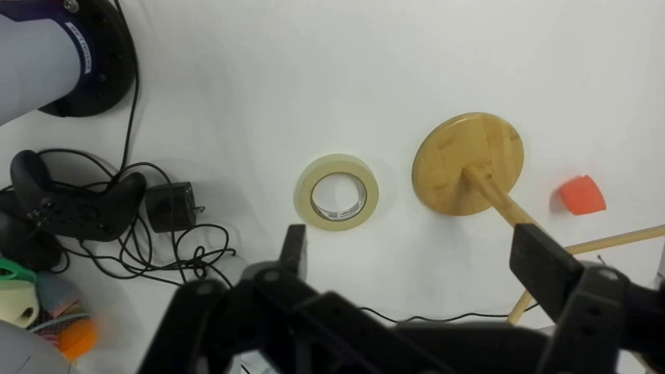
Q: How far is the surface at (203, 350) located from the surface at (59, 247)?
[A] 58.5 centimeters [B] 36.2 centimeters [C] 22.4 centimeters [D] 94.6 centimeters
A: [A] 58.5 centimeters
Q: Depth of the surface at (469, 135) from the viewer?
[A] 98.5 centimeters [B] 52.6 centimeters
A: [B] 52.6 centimeters
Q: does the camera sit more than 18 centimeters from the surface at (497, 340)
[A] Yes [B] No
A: [B] No
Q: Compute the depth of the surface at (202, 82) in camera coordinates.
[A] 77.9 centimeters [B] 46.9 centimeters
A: [B] 46.9 centimeters
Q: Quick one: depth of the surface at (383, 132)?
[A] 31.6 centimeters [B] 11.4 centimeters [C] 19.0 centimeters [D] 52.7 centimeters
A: [D] 52.7 centimeters
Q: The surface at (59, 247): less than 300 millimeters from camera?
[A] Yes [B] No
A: [B] No
